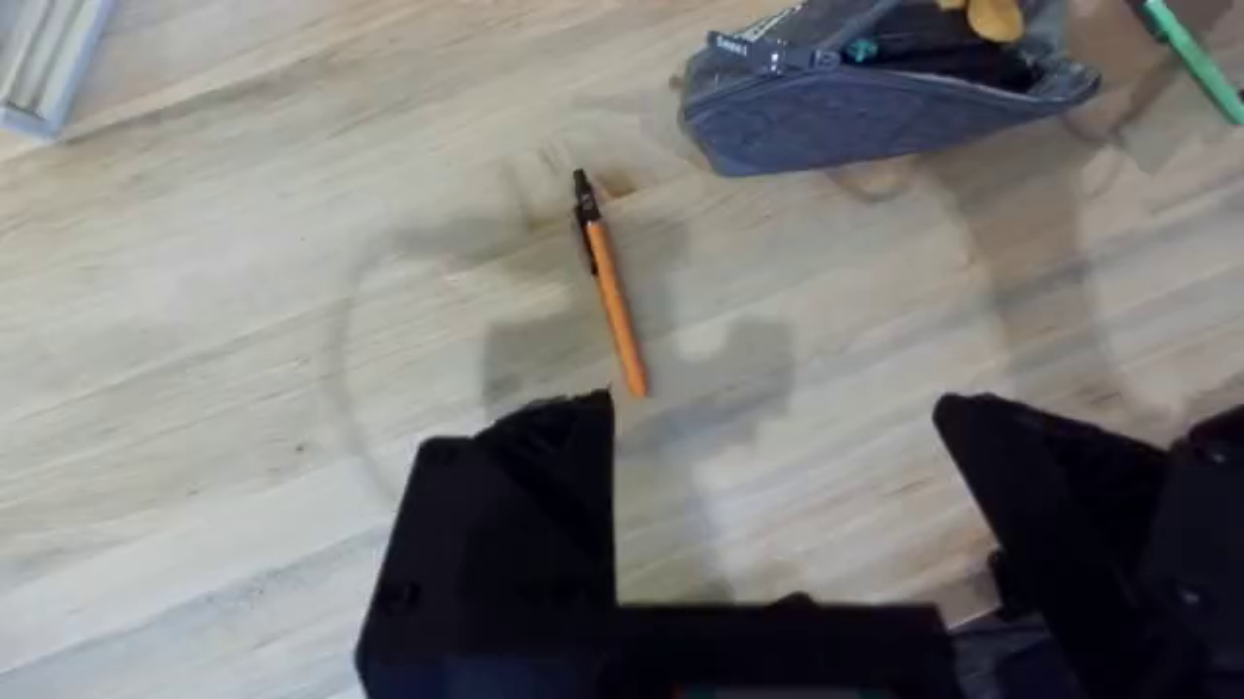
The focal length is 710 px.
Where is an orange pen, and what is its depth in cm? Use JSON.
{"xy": [586, 210], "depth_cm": 43.0}
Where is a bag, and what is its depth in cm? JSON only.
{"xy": [852, 80], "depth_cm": 36.1}
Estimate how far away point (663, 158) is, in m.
0.442
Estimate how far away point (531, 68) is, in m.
0.428
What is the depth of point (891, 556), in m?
0.486
